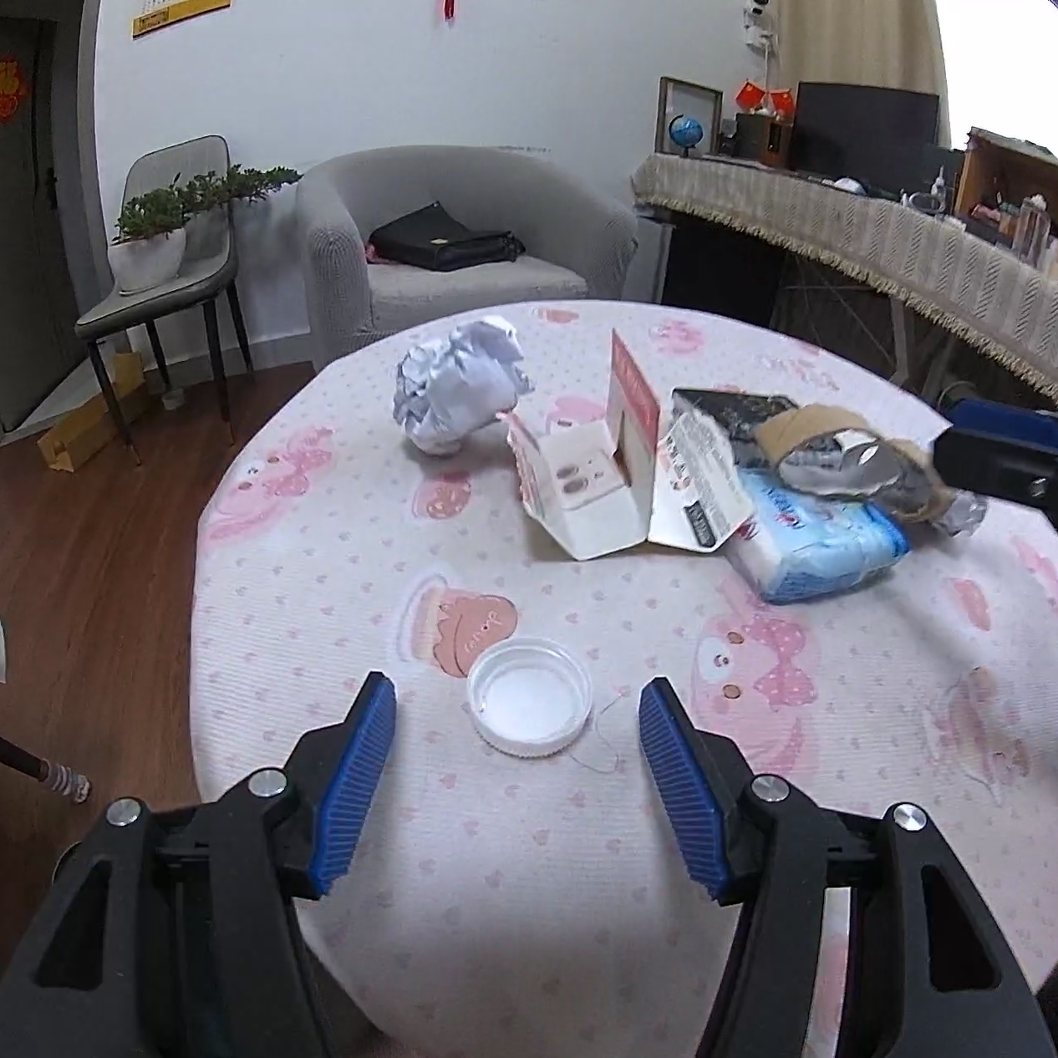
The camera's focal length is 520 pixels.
In a vertically flipped version of this photo, is the blue packet @ (800, 548) on the right or left? right
If the frame were rotated by two half-turns, where would the blue packet @ (800, 548) sit relative to the white plastic lid, left or right? right
